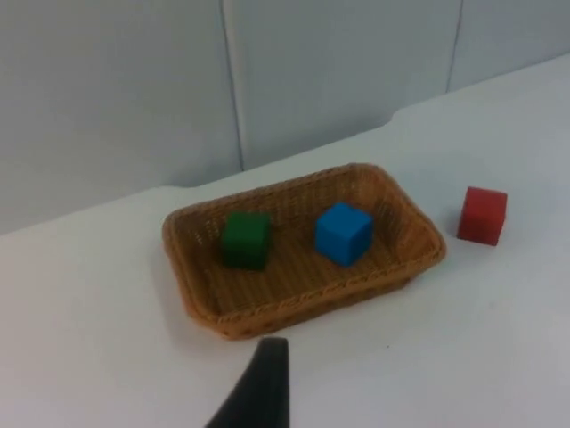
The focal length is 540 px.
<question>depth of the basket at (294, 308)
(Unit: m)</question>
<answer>I'd say 0.543 meters.</answer>
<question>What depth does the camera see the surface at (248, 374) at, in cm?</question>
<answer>Maybe 9.7 centimeters.</answer>
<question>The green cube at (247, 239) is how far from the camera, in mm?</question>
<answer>About 619 millimeters.</answer>
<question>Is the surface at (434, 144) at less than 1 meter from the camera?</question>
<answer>Yes</answer>
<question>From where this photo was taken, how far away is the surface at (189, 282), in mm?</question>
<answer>About 569 millimeters from the camera.</answer>
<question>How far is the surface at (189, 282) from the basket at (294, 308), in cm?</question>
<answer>roughly 11.4 centimeters</answer>
